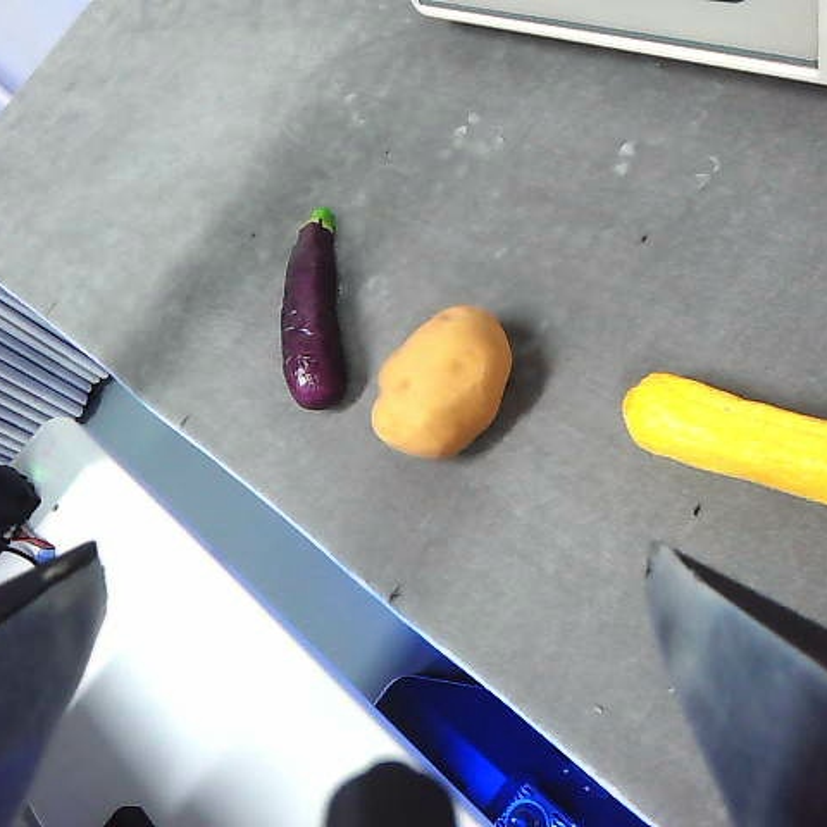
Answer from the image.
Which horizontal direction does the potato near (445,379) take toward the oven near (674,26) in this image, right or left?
Right.
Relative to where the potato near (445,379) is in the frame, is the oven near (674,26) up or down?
Up.
